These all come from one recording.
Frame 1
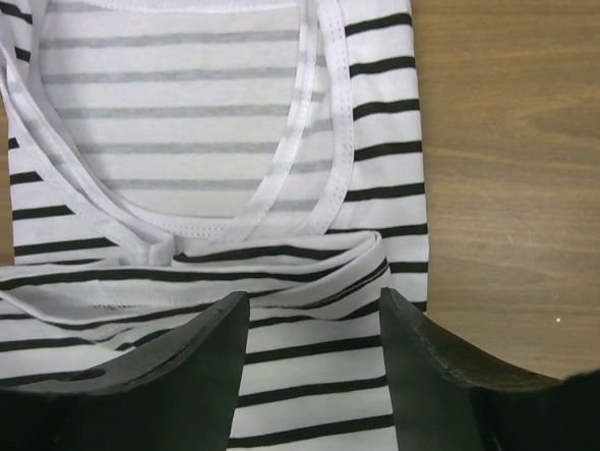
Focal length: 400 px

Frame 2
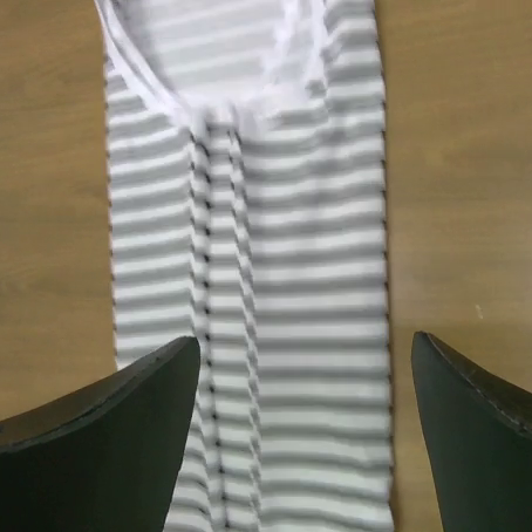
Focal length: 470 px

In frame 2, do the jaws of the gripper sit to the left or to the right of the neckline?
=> right
